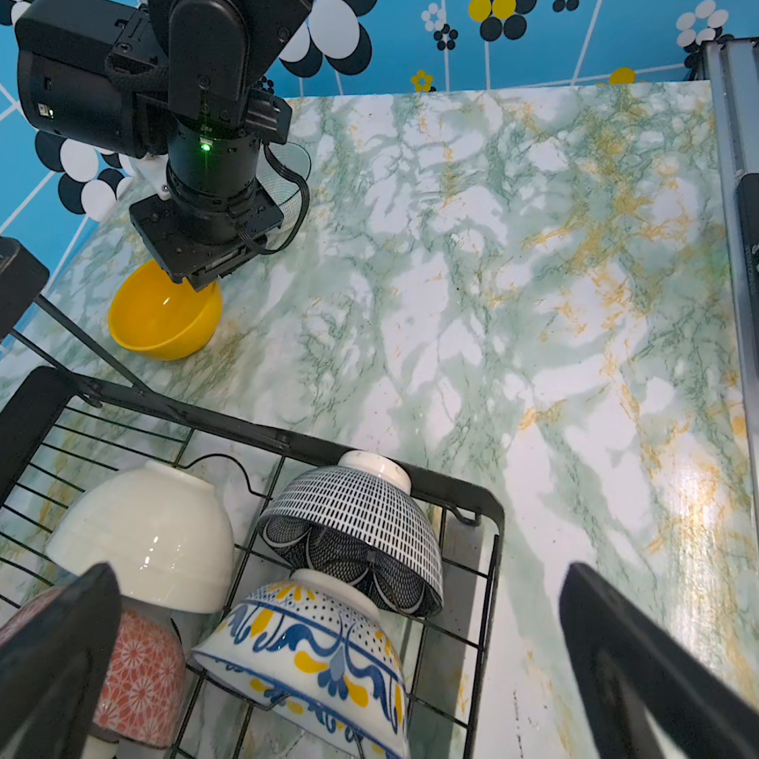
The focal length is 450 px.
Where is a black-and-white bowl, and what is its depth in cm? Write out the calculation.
Location: (353, 524)
Opposite edges: (285, 488), (441, 560)
Span in the image = √((441 − 285)² + (560 − 488)²) = 172 px
True span ≈ 9.0 cm
Distance = focal length × true span / span in the image = 450 × 9.0 / 172 = 23.5 cm
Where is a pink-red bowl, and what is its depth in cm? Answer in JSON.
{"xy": [145, 679], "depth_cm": 23.7}
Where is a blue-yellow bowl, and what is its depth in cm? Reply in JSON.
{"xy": [320, 649], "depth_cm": 20.0}
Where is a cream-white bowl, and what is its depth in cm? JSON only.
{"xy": [151, 538], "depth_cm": 25.2}
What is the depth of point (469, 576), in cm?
29.8
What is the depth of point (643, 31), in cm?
51.7
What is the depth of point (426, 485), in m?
0.285
